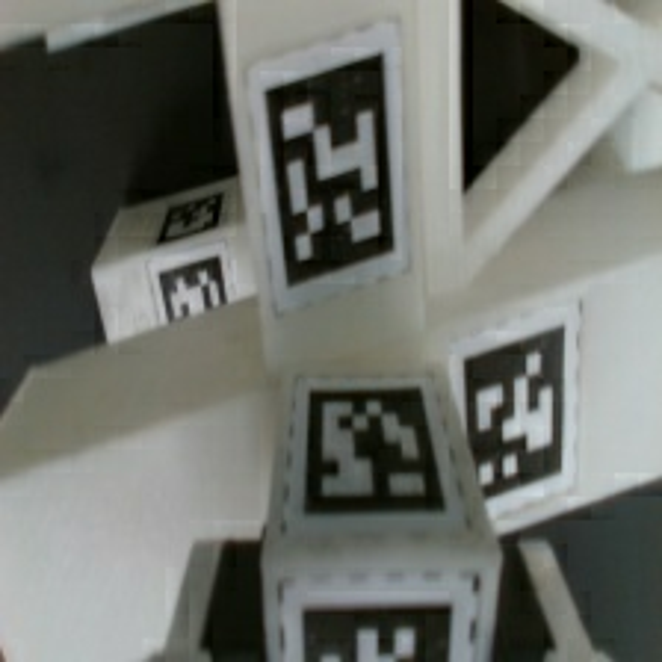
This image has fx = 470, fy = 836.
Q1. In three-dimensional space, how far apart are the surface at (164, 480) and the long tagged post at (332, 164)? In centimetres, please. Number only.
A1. 4.9

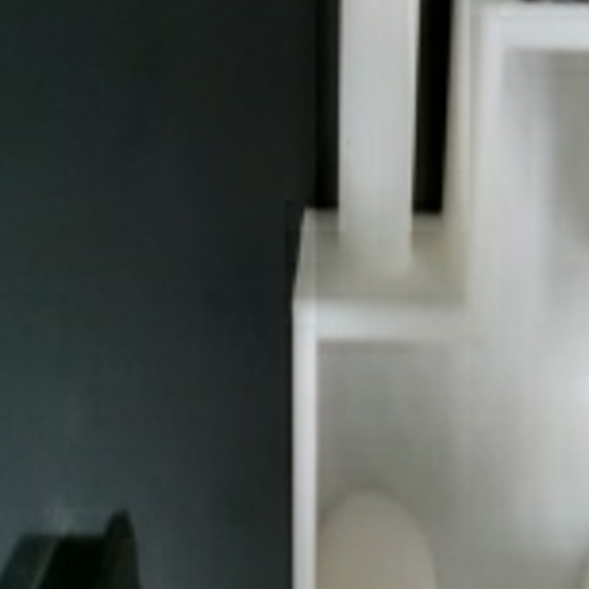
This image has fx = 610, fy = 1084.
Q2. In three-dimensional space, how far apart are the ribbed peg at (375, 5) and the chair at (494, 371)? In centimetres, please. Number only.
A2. 6.0

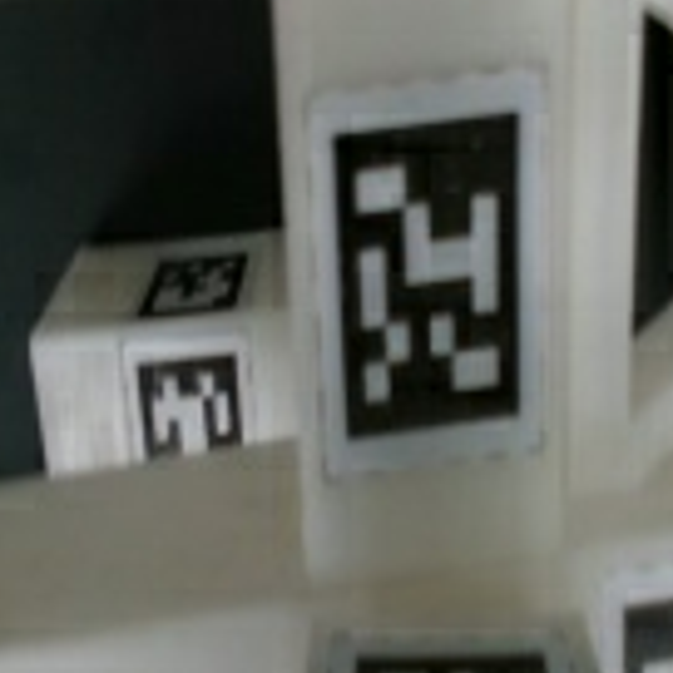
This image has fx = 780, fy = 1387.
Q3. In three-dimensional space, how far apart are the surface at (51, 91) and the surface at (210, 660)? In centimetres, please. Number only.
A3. 11.6

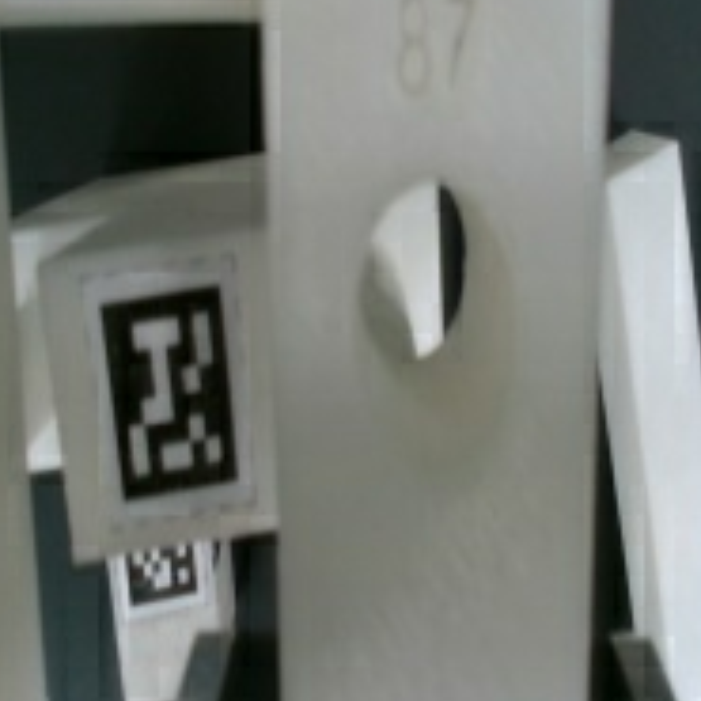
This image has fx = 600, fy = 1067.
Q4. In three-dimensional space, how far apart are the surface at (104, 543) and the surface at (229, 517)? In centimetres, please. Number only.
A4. 2.1

